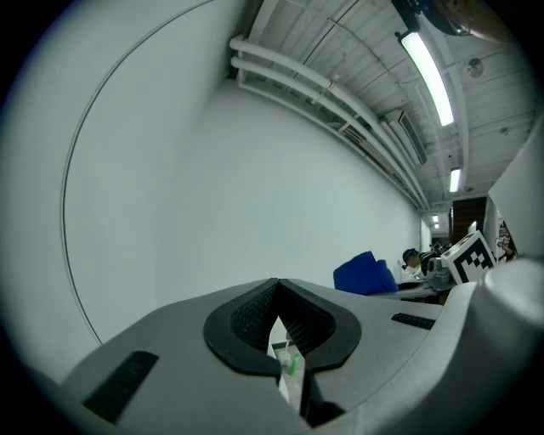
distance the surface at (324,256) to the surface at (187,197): 1.294 meters.
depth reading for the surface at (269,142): 1.041 meters.
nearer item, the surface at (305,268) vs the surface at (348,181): The surface at (305,268).
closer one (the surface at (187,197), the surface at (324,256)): The surface at (187,197).
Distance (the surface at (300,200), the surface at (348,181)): 0.787 meters.
